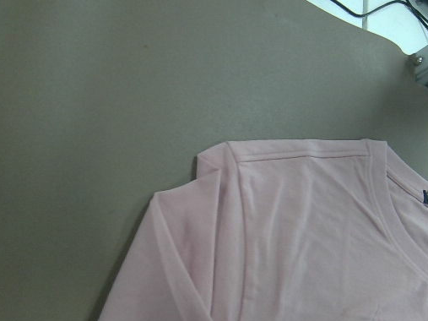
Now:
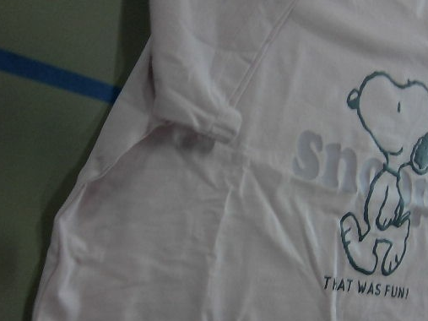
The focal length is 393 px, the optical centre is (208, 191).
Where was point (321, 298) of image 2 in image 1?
out of view
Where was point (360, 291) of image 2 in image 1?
out of view
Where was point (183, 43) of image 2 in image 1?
out of view
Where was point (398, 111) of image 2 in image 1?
out of view
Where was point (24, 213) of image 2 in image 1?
out of view
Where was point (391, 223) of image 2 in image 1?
out of view
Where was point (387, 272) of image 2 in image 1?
out of view
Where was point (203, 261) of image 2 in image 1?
out of view
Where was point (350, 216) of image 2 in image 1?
out of view
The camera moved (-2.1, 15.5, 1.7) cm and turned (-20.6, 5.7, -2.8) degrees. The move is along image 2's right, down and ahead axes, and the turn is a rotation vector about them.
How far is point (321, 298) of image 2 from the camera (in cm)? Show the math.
Match in image 1: out of view, so can't triangulate
Depth ~ 29.6 cm
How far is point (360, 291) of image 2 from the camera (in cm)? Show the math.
Match in image 1: out of view, so can't triangulate
Depth ~ 31.8 cm
